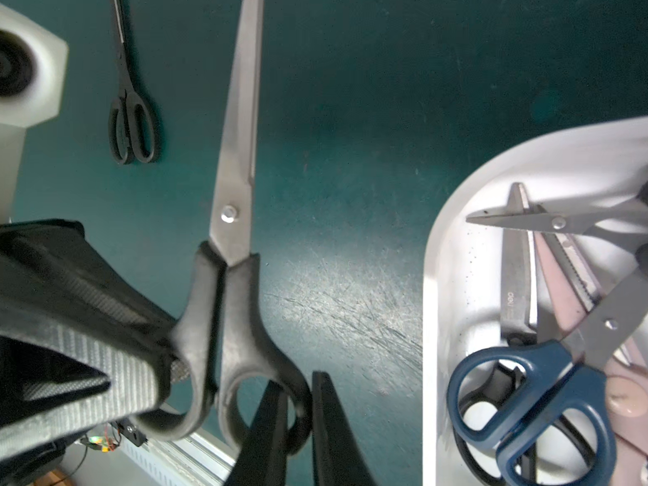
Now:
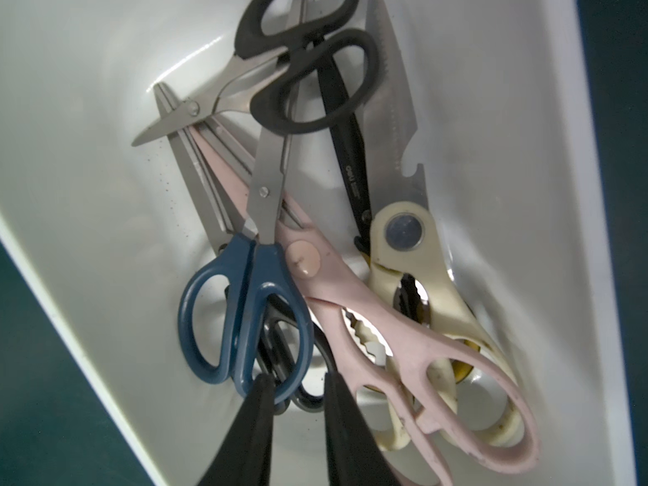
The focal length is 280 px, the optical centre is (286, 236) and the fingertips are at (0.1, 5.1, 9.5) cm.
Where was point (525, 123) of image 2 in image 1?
out of view
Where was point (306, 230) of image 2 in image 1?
[641, 375]
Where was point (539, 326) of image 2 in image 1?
out of view
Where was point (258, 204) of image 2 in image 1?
[598, 330]
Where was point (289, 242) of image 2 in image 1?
[613, 374]
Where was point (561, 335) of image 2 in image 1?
out of view
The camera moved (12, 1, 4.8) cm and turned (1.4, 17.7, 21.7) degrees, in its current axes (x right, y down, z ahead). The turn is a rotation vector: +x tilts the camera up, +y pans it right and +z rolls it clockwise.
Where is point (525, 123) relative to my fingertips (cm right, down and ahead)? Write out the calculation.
Match in image 1: out of view, so can't triangulate
Estimated depth ≈ 7.8 cm
Right of the camera ≈ 6.7 cm
Down from the camera ≈ -3.0 cm
Offset = (right, down, depth) - fingertips = (6.7, -3.0, 7.8) - (0.1, 5.1, 9.5) = (6.6, -8.1, -1.7) cm
Between the fingers? no
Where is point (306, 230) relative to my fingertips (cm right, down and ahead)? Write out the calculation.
Match in image 1: (641, 375)
Lens distortion: small
Without the rotation = (641, 375) rotated by (-1.4, -17.7, -21.7) degrees = (495, 254)
Shift in x = 495 - 306 = 189 px
Pixels from centre = 495 - 286 = 209 px
Depth = (focal length * move right - pixels from centre * move ahead) / shift = (280 * 12 - 209 * 4.8) / 189 = (3360 - 1003.2) / 189 = 2356.8 / 189 = 12.5 cm
Right of the camera = (x - centre x) * depth / focal length = (306 - 286) * 12.5 / 280 = 0.9 cm
Down from the camera = (y - centre y) * depth / focal length = (230 - 236) * 12.5 / 280 = -0.3 cm
Offset = (right, down, depth) - fingertips = (0.9, -0.3, 12.5) - (0.1, 5.1, 9.5) = (0.8, -5.4, 3.0) cm
Between the fingers? no
